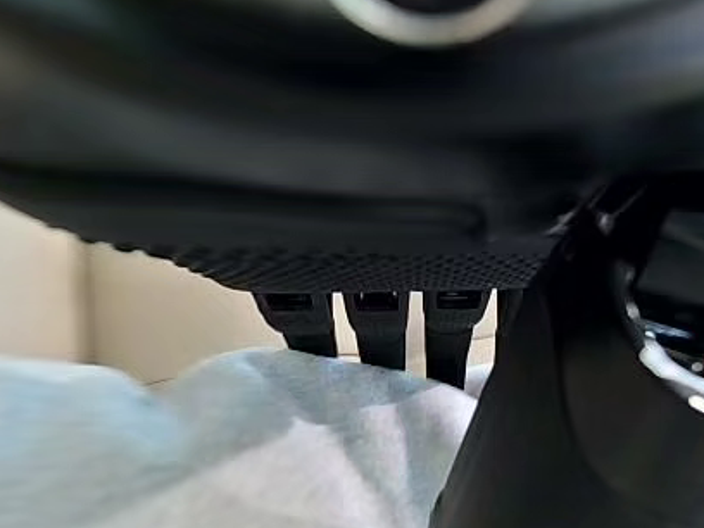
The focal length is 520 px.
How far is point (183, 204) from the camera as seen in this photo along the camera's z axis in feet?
0.22

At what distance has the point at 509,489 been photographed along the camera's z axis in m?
0.07

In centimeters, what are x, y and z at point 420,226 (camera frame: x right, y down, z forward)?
(0.9, -0.5, 6.7)

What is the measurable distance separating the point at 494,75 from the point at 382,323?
85 mm

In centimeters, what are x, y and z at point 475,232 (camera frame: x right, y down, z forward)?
(1.6, -0.4, 6.9)

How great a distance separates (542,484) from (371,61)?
5.3cm

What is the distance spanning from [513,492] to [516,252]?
0.121 ft

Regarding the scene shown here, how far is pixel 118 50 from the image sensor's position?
0.05 meters

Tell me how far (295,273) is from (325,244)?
0.02 meters

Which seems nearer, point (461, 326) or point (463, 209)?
point (463, 209)

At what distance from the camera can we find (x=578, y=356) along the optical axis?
0.06m

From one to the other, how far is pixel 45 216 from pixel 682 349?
80 millimetres

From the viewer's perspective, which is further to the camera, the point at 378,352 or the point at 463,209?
the point at 378,352

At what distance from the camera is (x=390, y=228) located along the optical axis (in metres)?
0.07

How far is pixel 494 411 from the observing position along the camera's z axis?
0.08 meters

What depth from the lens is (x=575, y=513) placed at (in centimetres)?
5.8

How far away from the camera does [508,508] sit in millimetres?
66

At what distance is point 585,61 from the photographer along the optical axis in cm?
4.7

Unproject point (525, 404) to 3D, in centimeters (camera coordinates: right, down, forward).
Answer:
(2.4, 1.9, 6.7)

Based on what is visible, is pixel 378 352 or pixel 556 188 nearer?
pixel 556 188
